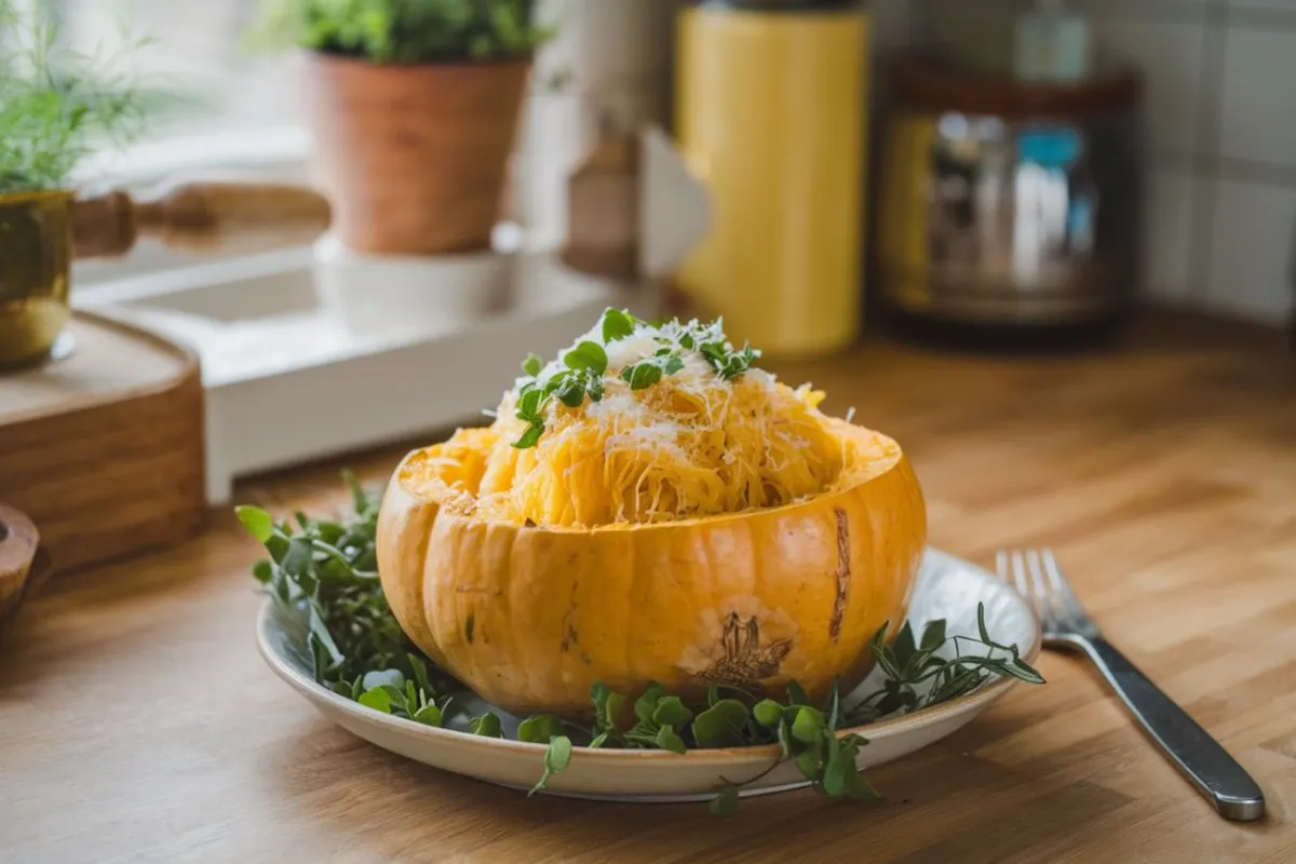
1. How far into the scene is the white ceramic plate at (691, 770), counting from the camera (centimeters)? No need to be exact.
82cm
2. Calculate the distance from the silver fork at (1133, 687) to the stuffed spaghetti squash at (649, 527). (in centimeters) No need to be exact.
21cm
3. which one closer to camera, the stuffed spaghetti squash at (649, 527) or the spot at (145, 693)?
The stuffed spaghetti squash at (649, 527)
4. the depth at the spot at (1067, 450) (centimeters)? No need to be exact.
129cm
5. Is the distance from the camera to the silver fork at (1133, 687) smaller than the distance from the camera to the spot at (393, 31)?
Yes
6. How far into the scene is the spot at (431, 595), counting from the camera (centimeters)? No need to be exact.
86cm
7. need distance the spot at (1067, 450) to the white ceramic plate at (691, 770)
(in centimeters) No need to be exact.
53cm
